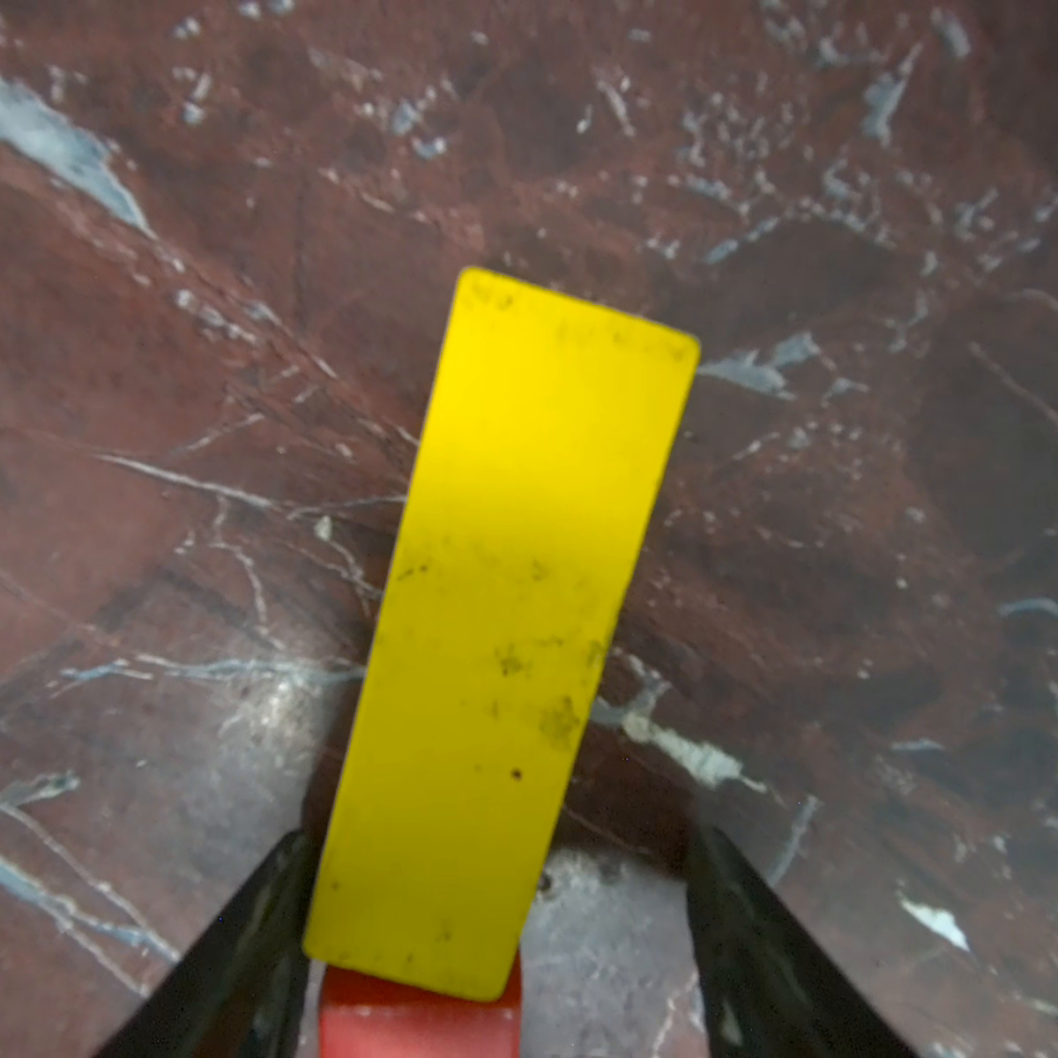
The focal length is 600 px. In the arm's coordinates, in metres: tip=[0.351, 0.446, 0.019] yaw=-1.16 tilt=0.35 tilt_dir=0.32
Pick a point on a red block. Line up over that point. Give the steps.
Red block: pixel (419, 1021)
Where the gripper would land: (505, 859)
Error right in the picture ≈ -0.013 m
Error up in the picture ≈ -0.016 m
Picture right, in the arm's axes = (cos(yaw), sin(yaw)) = (cos(-1.16), sin(-1.16)) = (0.399, -0.917)
Picture up, in the arm's axes = (-sin(yaw), cos(yaw)) = (0.917, 0.399)
Move = error right × picture right + error up × picture up = -0.013 × (0.399, -0.917) + (-0.016) × (0.917, 0.399) = (-0.020, 0.006) m
Target = tip + move = (0.351, 0.446) + (-0.020, 0.006) = (0.331, 0.452) m
Length of the move = √((-0.020)² + 0.006²) = 0.021 m
Lined up before moving (within 0.02 m)? 0.021 ≥ 0.02, so no
